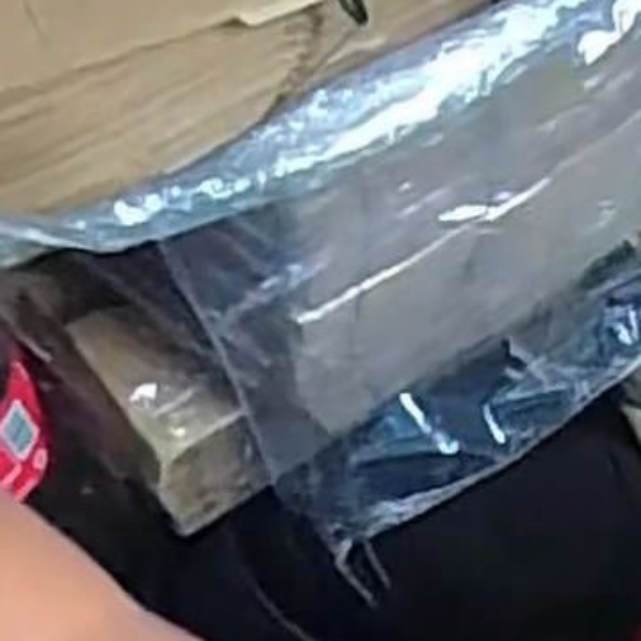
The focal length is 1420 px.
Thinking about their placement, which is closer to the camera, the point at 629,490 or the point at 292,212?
the point at 292,212

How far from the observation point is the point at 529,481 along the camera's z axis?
2.946ft

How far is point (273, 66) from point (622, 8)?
12.9 centimetres

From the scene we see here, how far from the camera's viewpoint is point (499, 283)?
64.4cm

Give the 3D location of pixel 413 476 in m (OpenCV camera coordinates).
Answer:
(0.039, 0.065, 0.599)

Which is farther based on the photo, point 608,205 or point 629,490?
point 629,490

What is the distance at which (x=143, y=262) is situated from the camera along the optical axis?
2.154 feet

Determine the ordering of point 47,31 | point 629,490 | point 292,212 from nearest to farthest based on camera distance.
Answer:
point 47,31 → point 292,212 → point 629,490

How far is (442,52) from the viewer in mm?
490

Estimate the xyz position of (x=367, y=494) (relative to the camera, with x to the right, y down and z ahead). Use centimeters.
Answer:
(2.0, 7.2, 59.7)

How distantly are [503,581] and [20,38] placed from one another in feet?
1.88

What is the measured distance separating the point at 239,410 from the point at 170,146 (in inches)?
7.99

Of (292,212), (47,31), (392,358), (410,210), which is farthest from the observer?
(392,358)

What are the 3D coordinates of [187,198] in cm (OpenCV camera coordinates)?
(-4.2, -3.9, 46.0)

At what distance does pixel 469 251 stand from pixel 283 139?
0.497ft

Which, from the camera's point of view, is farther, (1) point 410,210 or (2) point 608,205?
(2) point 608,205

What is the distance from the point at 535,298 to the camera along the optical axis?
0.67m

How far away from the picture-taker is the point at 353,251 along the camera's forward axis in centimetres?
55.1

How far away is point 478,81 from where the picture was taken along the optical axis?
0.50m

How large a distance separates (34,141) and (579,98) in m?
0.20

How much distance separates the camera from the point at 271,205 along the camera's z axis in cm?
48.3

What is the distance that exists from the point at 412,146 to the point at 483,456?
159 mm

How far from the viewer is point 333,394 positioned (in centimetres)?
63.6
